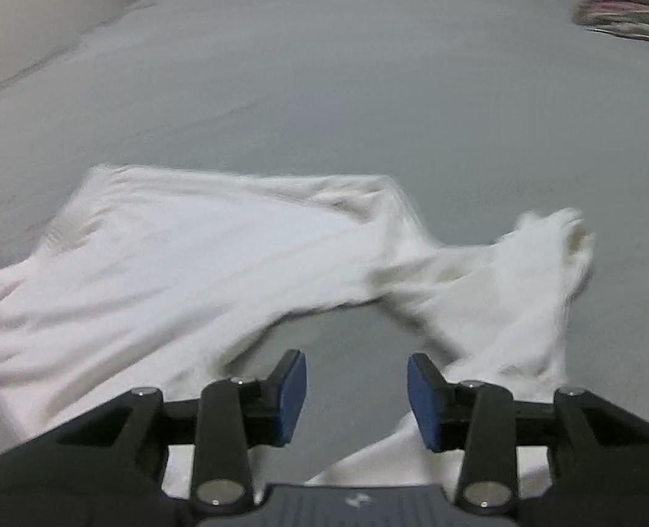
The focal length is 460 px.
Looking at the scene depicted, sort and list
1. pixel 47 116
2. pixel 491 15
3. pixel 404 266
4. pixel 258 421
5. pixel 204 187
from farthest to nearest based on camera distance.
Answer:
1. pixel 491 15
2. pixel 47 116
3. pixel 204 187
4. pixel 404 266
5. pixel 258 421

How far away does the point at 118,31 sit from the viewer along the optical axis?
3.491 ft

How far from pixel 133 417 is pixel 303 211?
0.856ft

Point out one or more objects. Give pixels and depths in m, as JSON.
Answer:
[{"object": "sleeve", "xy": [522, 286], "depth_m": 0.237}, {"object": "grey bed", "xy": [412, 90], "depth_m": 0.485}, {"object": "white garment", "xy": [179, 274], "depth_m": 0.300}]

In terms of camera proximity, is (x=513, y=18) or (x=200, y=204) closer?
(x=200, y=204)

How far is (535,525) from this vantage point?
0.152 feet

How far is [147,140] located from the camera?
47.7 cm

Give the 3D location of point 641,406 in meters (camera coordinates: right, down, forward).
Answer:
(0.159, 0.074, 0.182)

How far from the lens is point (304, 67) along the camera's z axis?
23.08 inches

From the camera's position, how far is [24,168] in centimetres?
48.9

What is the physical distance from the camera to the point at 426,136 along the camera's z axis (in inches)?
15.79

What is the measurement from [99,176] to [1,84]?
0.94 meters

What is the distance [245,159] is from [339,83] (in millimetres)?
188

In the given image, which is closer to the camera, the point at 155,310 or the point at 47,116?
the point at 155,310

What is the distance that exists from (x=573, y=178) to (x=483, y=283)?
0.547 feet

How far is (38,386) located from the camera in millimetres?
238

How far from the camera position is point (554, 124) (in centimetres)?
39.9

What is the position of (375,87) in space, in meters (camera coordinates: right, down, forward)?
(0.057, -0.203, 0.500)
